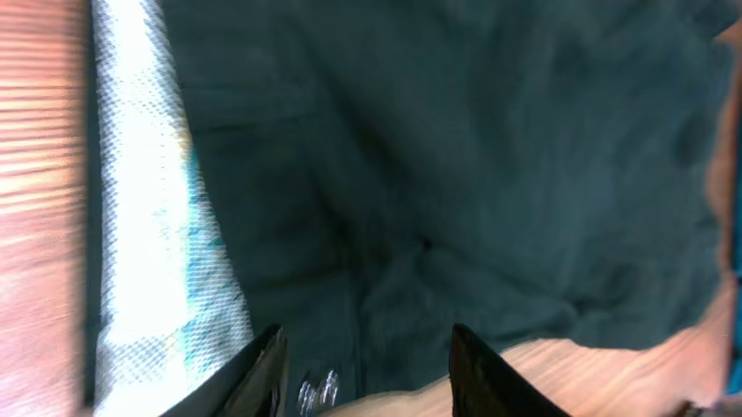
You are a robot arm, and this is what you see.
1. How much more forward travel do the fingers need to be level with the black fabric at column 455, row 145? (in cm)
around 12.8 cm
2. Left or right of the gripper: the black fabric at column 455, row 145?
right
